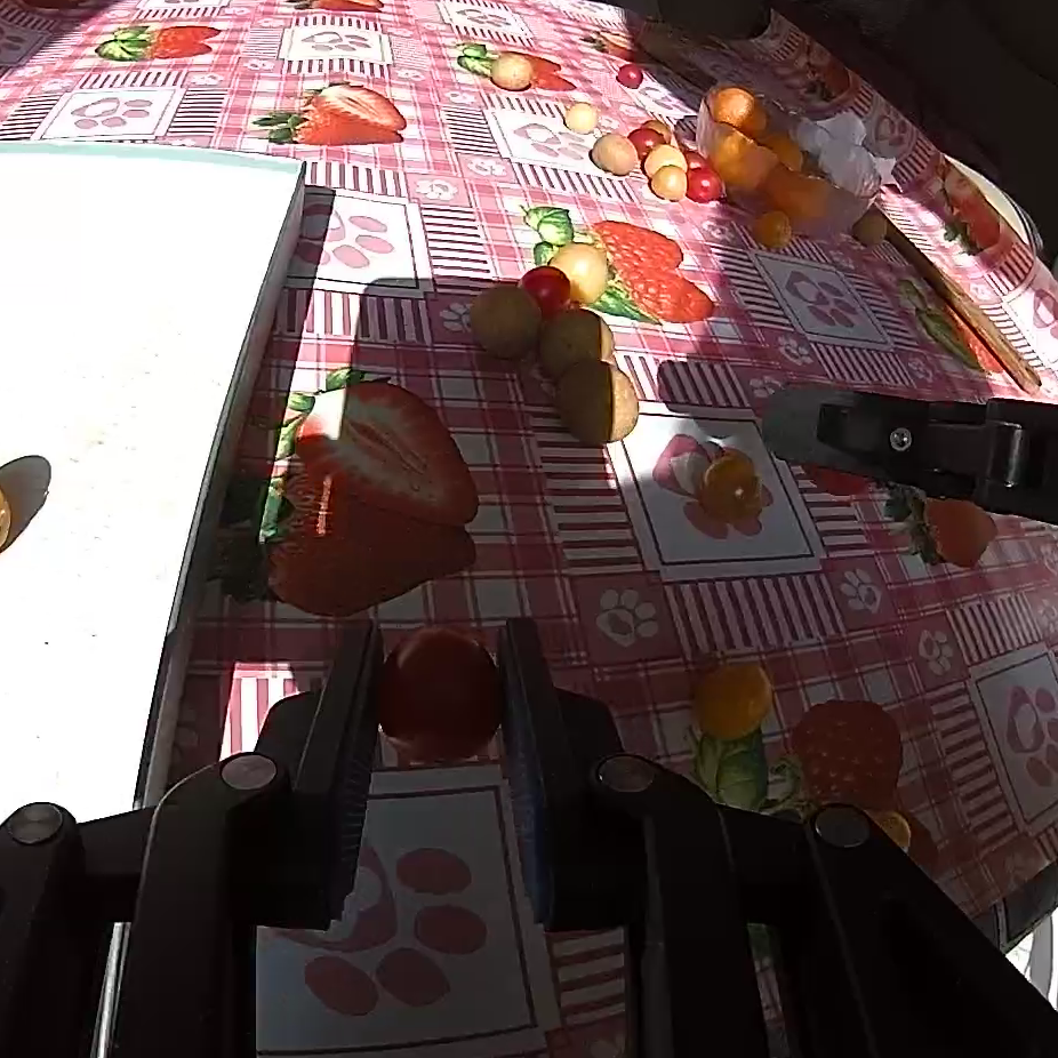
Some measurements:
Tell me if the round brown fruit at pixel (505,318) is up or down from the red tomato at pixel (435,695) in this photo.
Up.

compared to the round brown fruit at pixel (505,318), is the red tomato at pixel (435,695) farther from or closer to the camera?
Closer.

is the round brown fruit at pixel (505,318) more than 5cm across
No.

